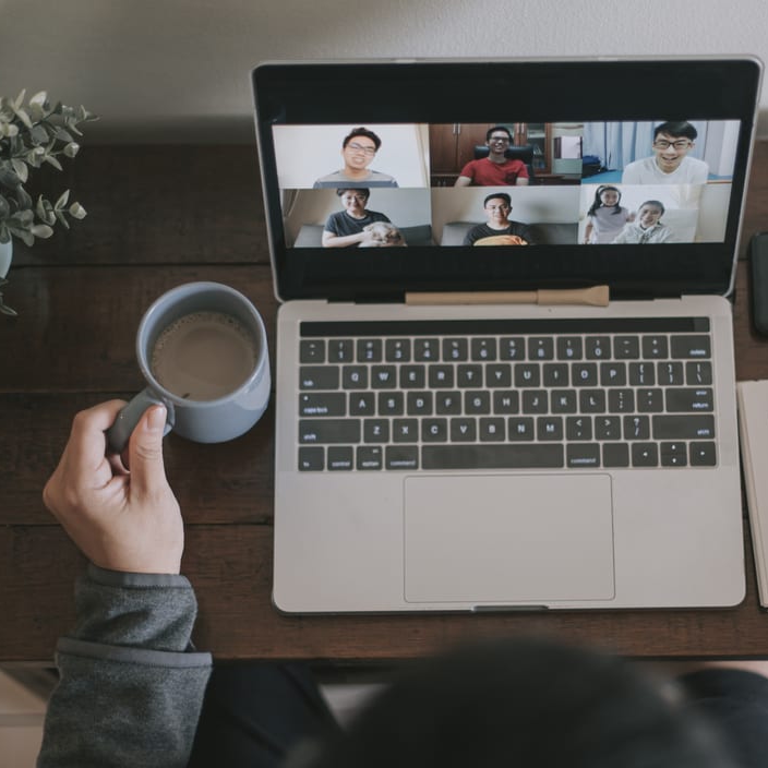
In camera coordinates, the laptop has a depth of thirty-one inches.
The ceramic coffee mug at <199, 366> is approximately four inches in width.
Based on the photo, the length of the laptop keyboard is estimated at ten inches.
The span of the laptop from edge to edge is eleven inches.
